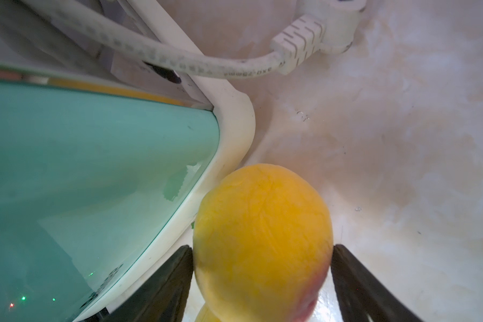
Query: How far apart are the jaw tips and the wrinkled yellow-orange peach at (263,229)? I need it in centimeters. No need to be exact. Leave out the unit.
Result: 3
